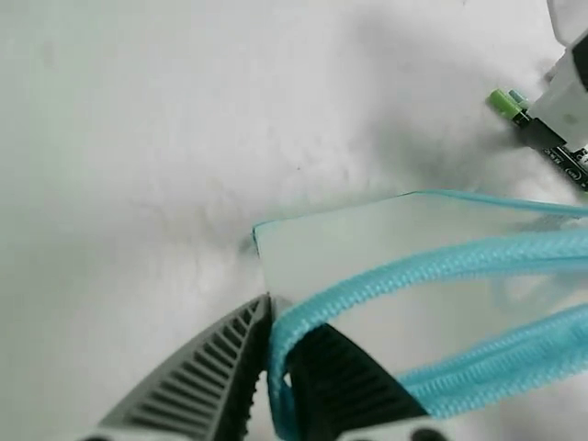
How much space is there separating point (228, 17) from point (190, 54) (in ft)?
0.150

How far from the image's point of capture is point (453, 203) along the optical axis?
308 mm

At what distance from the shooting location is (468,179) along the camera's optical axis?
1.023ft

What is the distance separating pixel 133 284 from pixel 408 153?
9.08 inches

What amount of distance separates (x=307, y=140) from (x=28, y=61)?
25.3cm

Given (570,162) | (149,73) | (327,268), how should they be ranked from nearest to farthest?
(327,268) → (570,162) → (149,73)

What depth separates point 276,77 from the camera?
1.117 ft

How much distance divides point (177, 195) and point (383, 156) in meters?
0.163

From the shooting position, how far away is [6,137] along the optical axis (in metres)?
0.345

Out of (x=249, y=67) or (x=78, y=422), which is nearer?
(x=78, y=422)

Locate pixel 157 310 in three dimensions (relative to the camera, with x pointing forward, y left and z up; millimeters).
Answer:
(307, 101, -65)

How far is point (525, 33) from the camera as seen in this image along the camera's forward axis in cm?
33.4

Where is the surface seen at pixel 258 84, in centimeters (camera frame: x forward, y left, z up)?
(34.0, 2.9, 11.3)

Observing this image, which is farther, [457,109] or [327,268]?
[457,109]

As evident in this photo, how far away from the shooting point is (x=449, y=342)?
0.289 meters

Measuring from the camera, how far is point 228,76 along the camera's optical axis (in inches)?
13.53

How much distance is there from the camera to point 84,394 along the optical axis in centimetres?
29.7

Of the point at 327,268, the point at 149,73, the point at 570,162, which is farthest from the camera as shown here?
the point at 149,73

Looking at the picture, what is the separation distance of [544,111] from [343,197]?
155 millimetres

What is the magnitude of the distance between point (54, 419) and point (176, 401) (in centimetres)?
27.5

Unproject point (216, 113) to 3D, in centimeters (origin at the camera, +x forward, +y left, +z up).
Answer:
(33.7, 6.4, 8.8)

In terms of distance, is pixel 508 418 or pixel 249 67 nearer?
pixel 508 418

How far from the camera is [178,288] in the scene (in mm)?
309
